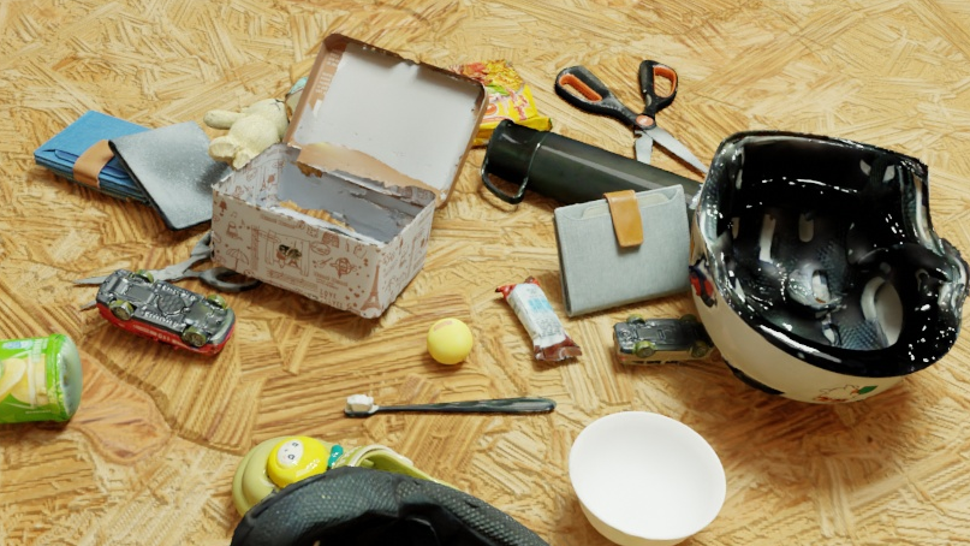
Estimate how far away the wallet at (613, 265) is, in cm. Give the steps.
Endpoints: (559, 263), (689, 238)
Physical size ≈ 12.3 cm
Size in pixels = √((689 − 559)² + (263 − 238)²) = 132 px
Focal length ≈ 1100 px
Depth = focal length × physical size ÷ size in pixels = 1100 × 12.3 ÷ 132 = 102.5 cm
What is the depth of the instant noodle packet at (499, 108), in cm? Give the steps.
Endpoints: (465, 64), (484, 145)
Physical size ≈ 9.2 cm
Size in pixels = √((484 − 465)² + (145 − 64)²) = 83 px
Depth = focal length × physical size ÷ size in pixels = 1100 × 9.2 ÷ 83 = 121.9 cm
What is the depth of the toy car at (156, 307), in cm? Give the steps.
Endpoints: (98, 290), (232, 333)
Physical size ≈ 12.3 cm
Size in pixels = √((232 − 98)² + (333 − 290)²) = 141 px
Depth = focal length × physical size ÷ size in pixels = 1100 × 12.3 ÷ 141 = 96.0 cm
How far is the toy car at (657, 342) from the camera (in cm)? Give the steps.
Endpoints: (614, 339), (709, 338)
Physical size ≈ 8.5 cm
Size in pixels = √((709 − 614)² + (339 − 338)²) = 95 px
Depth = focal length × physical size ÷ size in pixels = 1100 × 8.5 ÷ 95 = 98.4 cm
